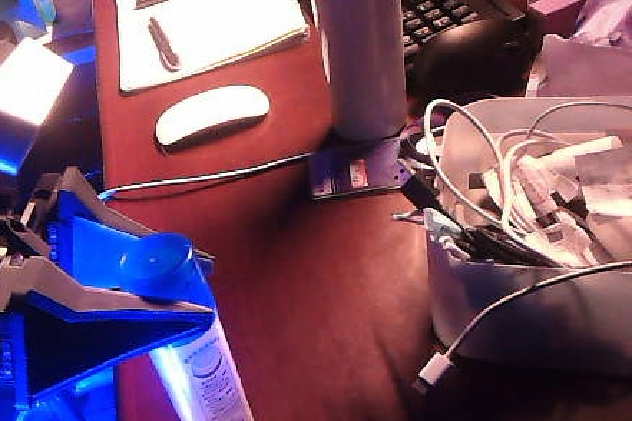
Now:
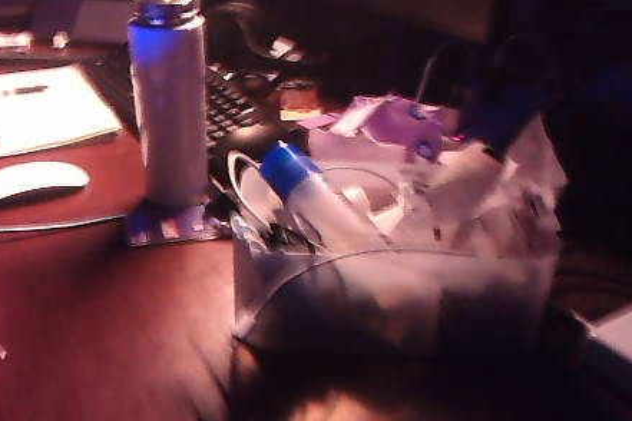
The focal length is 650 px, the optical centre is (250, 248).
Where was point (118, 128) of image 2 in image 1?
[304, 27]
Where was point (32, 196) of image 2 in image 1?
[213, 133]
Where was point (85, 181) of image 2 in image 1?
[268, 106]
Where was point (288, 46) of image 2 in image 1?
out of view
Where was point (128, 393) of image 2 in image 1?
[306, 408]
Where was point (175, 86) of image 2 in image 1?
[360, 2]
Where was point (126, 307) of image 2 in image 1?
[308, 286]
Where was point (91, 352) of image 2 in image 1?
[269, 348]
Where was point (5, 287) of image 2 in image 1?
hidden
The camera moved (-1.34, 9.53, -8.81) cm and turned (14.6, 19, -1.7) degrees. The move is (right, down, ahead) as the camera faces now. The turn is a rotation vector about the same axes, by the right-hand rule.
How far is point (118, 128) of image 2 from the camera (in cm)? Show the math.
Same point in image 1: (304, 27)
Lens distortion: small
Without the rotation = (304, 27) rotated by (-14.6, -19, 1.7) degrees = (91, 197)
Parallax in y = 197 - 128 = 69 px
Pixels from centre = 197 - 248 = -51 px
Depth = (focal length · move down - pixels from centre · move ahead) / parallax = (650 · 9.53 - (-51) · (-8.81)) / 69 = (6194.5 - 449.31) / 69 = 5745.19 / 69 = 83.3 cm
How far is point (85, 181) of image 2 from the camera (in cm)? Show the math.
Same point in image 1: (268, 106)
Lens distortion: small
Without the rotation = (268, 106) rotated by (-14.6, -19, 1.7) degrees = (49, 270)
Parallax in y = 270 - 181 = 89 px
Pixels from centre = 270 - 248 = 22 px
Depth = (focal length · move down - pixels from centre · move ahead) / parallax = (650 · 9.53 - 22 · (-8.81)) / 89 = (6194.5 - (-193.82)) / 89 = 6388.32 / 89 = 71.8 cm
